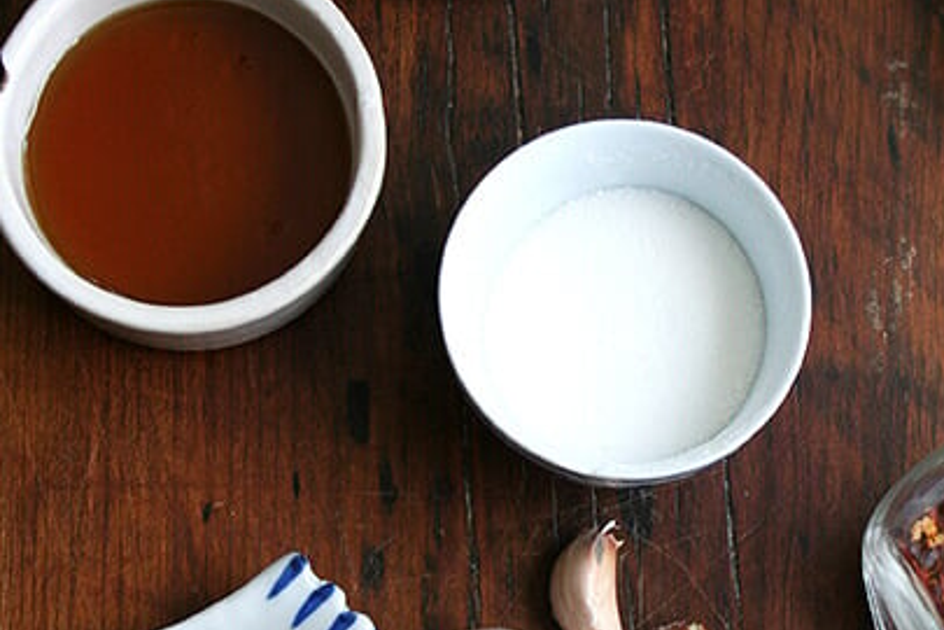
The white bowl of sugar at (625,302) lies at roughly 25in from the camera.
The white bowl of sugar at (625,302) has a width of 3in.
